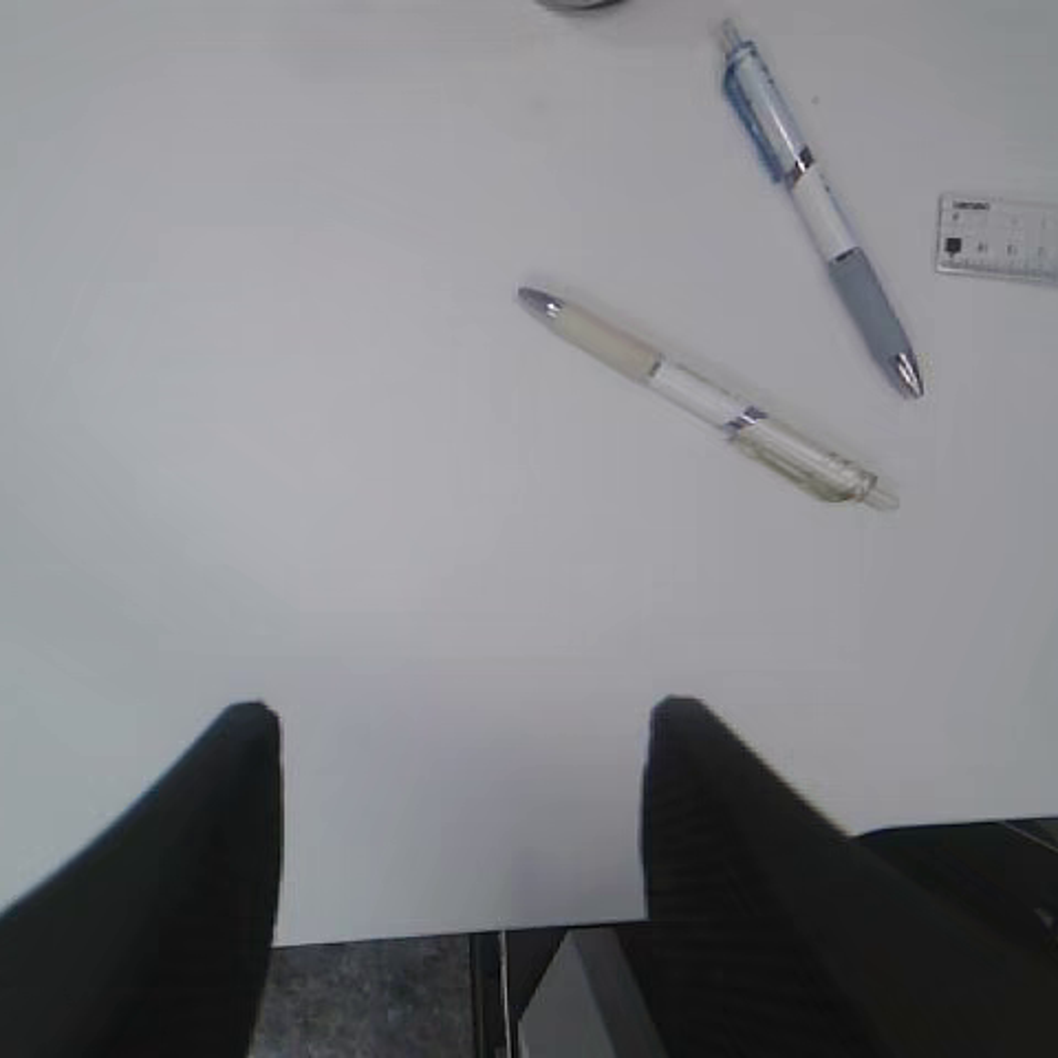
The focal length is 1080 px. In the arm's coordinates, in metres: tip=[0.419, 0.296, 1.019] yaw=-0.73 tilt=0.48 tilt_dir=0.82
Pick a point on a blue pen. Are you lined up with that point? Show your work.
Blue pen: at (814, 210)
Going straight down, the gripper lands at: (443, 665)
Gap right in the picture: about 0.129 m
Gap up in the picture: about 0.159 m
Picture right, in the arm's axes = (cos(yaw), sin(yaw)) = (cos(-0.73), sin(-0.73)) = (0.745, -0.667)
Picture up, in the arm's axes = (-sin(yaw), cos(yaw)) = (0.667, 0.745)
Move = gap right * picture right + gap up * picture up = 0.129 * (0.745, -0.667) + 0.159 * (0.667, 0.745) = (0.202, 0.032) m
Goal = tip + move = (0.419, 0.296) + (0.202, 0.032) = (0.621, 0.328) m
Distance to move = sqrt(0.202^2 + 0.032^2) = 0.205 m
Lined up (within 0.02 m)? 0.205 >= 0.02, so no
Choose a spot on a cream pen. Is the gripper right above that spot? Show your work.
Cream pen: at (706, 397)
Going straight down, the gripper lands at: (443, 665)
Gap right in the picture: about 0.089 m
Gap up in the picture: about 0.092 m
Picture right, in the arm's axes = (cos(yaw), sin(yaw)) = (cos(-0.73), sin(-0.73)) = (0.745, -0.667)
Picture up, in the arm's axes = (-sin(yaw), cos(yaw)) = (0.667, 0.745)
Move = gap right * picture right + gap up * picture up = 0.089 * (0.745, -0.667) + 0.092 * (0.667, 0.745) = (0.128, 0.009) m
Goal = tip + move = (0.419, 0.296) + (0.128, 0.009) = (0.547, 0.305) m
Distance to move = sqrt(0.128^2 + 0.009^2) = 0.128 m
Lined up (within 0.02 m)? 0.128 >= 0.02, so no
